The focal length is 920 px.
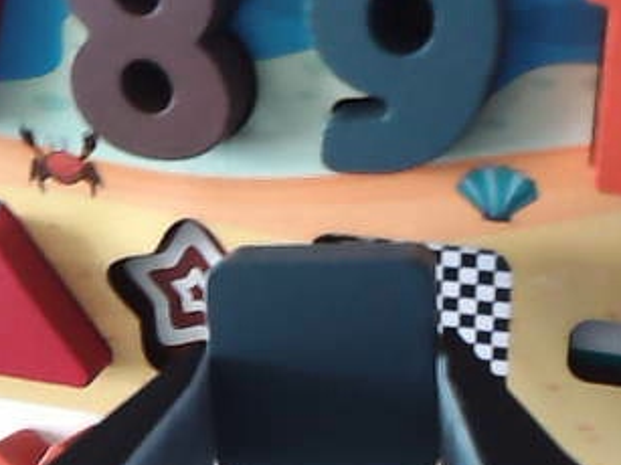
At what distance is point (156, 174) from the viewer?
0.16 metres

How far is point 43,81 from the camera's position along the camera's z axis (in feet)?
0.52

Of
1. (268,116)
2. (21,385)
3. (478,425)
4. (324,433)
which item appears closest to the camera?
(478,425)

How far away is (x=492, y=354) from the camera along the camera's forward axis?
15.4 centimetres

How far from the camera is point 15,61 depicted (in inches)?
6.26

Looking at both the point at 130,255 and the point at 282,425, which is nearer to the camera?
the point at 282,425

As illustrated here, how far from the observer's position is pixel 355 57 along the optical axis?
0.13m

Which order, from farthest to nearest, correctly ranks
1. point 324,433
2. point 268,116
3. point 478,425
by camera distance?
point 268,116 → point 324,433 → point 478,425

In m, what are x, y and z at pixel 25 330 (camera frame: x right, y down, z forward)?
(-0.052, 0.018, 0.175)

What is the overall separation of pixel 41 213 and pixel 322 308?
7.9 centimetres

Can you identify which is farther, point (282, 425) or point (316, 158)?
point (316, 158)

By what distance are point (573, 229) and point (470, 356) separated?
0.04 meters

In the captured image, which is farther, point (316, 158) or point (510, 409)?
point (316, 158)

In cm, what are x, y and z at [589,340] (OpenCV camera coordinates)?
(4.7, 1.8, 15.3)

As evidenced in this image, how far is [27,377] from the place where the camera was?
0.18 meters

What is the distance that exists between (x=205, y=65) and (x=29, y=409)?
0.10 meters

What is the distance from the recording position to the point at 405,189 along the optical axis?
145mm

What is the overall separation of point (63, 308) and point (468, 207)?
8.0 cm

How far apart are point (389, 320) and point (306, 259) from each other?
13mm

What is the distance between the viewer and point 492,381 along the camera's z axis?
0.10 meters

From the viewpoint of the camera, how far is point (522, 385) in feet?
0.51

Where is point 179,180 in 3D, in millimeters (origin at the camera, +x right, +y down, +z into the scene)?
(-22, -9, 159)

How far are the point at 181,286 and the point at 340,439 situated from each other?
0.221 ft
